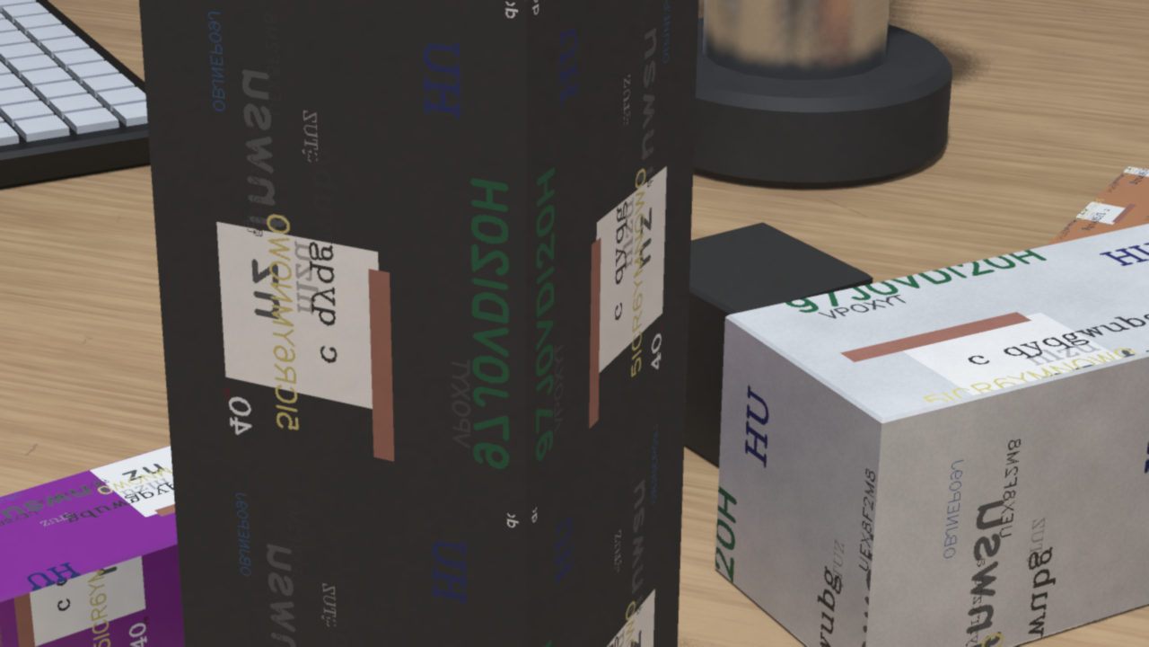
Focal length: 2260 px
Query: How distant is pixel (755,396) from pixel (1095,318) (cm)?
Result: 8.5
Query: Which is nearer to us in this shot, pixel (113,631) or pixel (358,552)?
Result: pixel (358,552)
Query: Tell me the distance from the viewpoint to pixel (656,262). (Unit: cm)
Result: 42.4
Query: What depth does the camera see pixel (1095,318) at (cm)?
Result: 54.8
Query: Length of the straight line joining pixel (1127,620) and pixel (358,552) (cm)?
Result: 23.4
